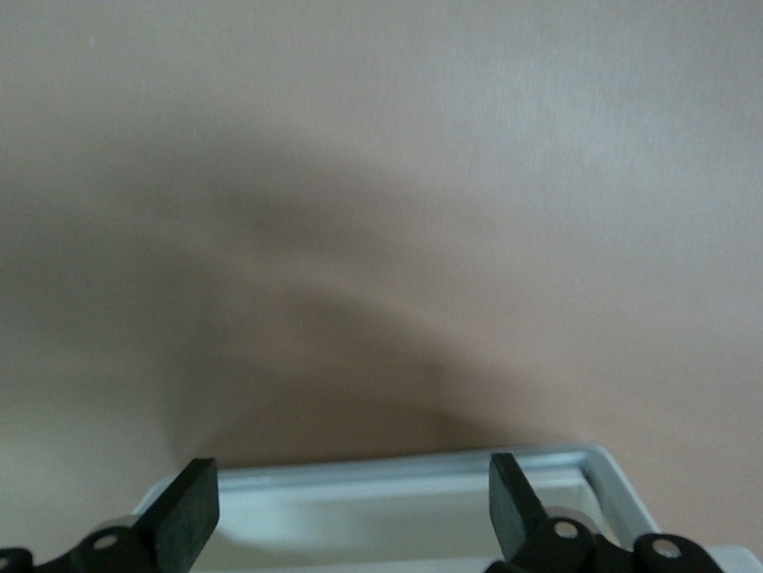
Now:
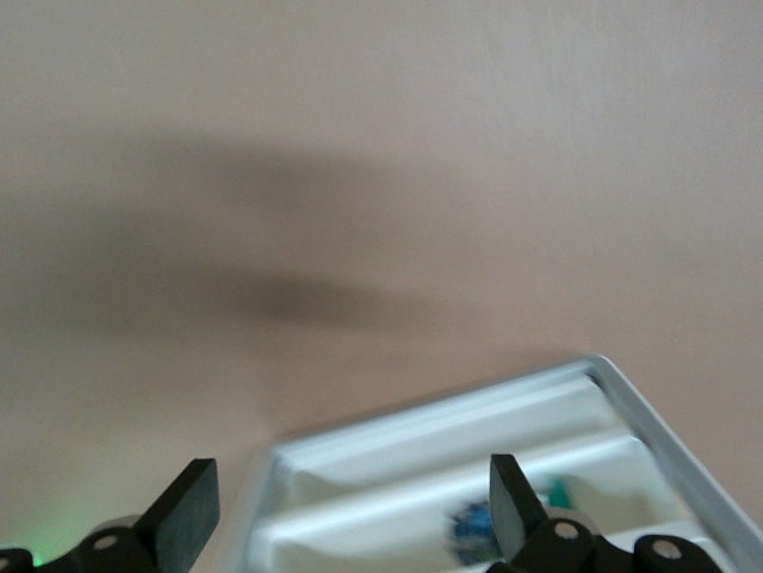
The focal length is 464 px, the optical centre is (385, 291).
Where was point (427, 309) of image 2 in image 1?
[392, 343]
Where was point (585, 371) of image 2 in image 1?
[578, 463]
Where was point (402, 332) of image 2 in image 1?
[354, 365]
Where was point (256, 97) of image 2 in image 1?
[229, 20]
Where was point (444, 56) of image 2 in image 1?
[480, 20]
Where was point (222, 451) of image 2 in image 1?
[100, 466]
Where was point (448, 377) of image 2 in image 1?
[401, 435]
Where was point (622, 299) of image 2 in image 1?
[638, 383]
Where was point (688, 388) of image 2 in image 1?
[695, 512]
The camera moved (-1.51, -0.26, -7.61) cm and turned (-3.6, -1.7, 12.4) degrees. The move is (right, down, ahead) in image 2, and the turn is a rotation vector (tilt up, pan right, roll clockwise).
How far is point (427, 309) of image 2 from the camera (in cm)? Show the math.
Match in image 1: (392, 343)
Lens distortion: small
With the camera's turn undone = (392, 343) rotated by (3.6, 1.7, -12.4) degrees = (413, 310)
Shift in x = 413 - 427 = -14 px
Pixels from centre = 413 - 385 = 28 px
Depth = (focal length × move right - pixels from centre × move ahead) / shift = (464 × (-1.51) - 28 × (-7.61)) / (-14) = (-700.64 - (-213.08)) / (-14) = -487.56 / (-14) = 34.8 cm
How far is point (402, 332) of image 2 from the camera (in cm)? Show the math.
Match in image 1: (354, 365)
Lens distortion: small
With the camera's turn undone = (354, 365) rotated by (3.6, 1.7, -12.4) degrees = (381, 339)
Shift in x = 381 - 402 = -21 px
Pixels from centre = 381 - 385 = -4 px
Depth = (focal length × move right - pixels from centre × move ahead) / shift = (464 × (-1.51) - (-4) × (-7.61)) / (-21) = (-700.64 - 30.44) / (-21) = -731.08 / (-21) = 34.8 cm
